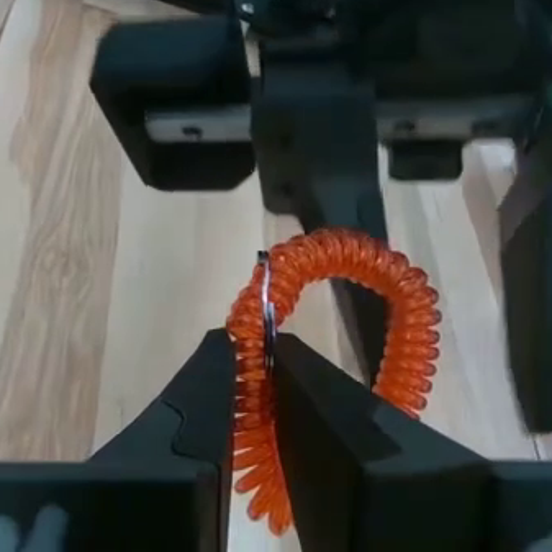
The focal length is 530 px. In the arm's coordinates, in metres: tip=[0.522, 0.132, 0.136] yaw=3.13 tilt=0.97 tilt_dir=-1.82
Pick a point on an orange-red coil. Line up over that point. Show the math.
Orange-red coil: pixel (328, 254)
Going straight down, the gripper lands at: (253, 351)
Gap right in the image: about 0.010 m
Gap up in the image: about 0.016 m
Image right, in the arm's axes = (cos(yaw), sin(yaw)) = (cos(3.13), sin(3.13)) = (-1.000, 0.012)
Image up, in the arm's axes = (-sin(yaw), cos(yaw)) = (-0.012, -1.000)
Move = gap right * image right + gap up * image up = 0.010 * (-1.000, 0.012) + 0.016 * (-0.012, -1.000) = (-0.010, -0.016) m
Target = tip + move = (0.522, 0.132) + (-0.010, -0.016) = (0.512, 0.116) m
Distance to move = sqrt((-0.010)^2 + (-0.016)^2) = 0.019 m
Lined up before the move (within 0.02 m)? 0.019 < 0.02, so yes
